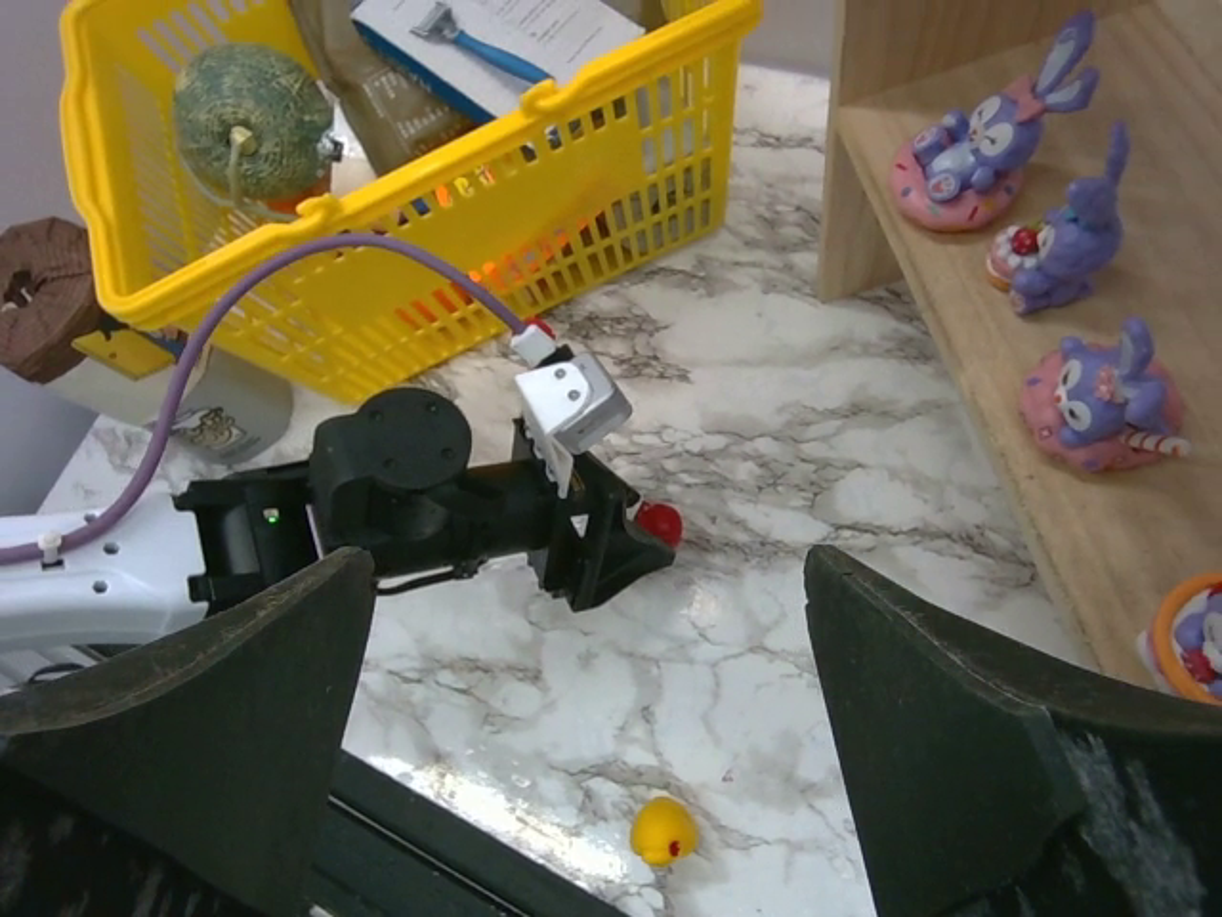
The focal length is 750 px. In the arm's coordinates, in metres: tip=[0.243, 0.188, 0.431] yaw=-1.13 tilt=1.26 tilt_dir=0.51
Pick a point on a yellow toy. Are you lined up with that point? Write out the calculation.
Yellow toy: at (663, 839)
Going straight down, the gripper lands at: (730, 707)
Error right in the image ≈ -0.044 m
Error up in the image ≈ -0.081 m
Image right, in the arm's axes = (cos(yaw), sin(yaw)) = (cos(-1.13), sin(-1.13)) = (0.427, -0.904)
Image up, in the arm's axes = (-sin(yaw), cos(yaw)) = (0.904, 0.427)
Move = error right * image right + error up * image up = -0.044 * (0.427, -0.904) + (-0.081) * (0.904, 0.427) = (-0.092, 0.005) m
Goal = tip + move = (0.243, 0.188) + (-0.092, 0.005) = (0.151, 0.193) m
Distance to move = sqrt((-0.092)^2 + 0.005^2) = 0.092 m
Lined up (within 0.02 m)? 0.092 >= 0.02, so no
